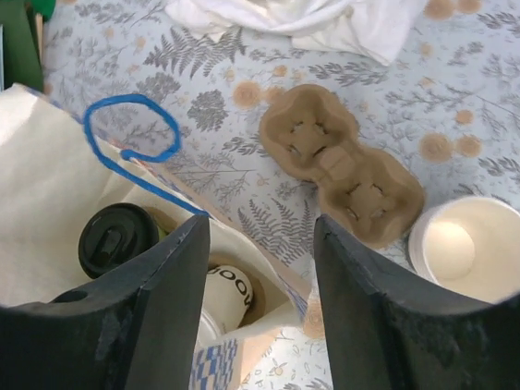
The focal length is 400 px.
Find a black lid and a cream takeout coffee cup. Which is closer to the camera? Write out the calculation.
Black lid: at (118, 237), depth ≈ 42.0 cm
Cream takeout coffee cup: at (477, 232), depth ≈ 34.7 cm
Compare the depths: 34.7 < 42.0
Closer: cream takeout coffee cup
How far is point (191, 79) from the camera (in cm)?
58.6
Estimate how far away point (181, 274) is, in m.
0.106
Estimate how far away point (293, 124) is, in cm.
52.1
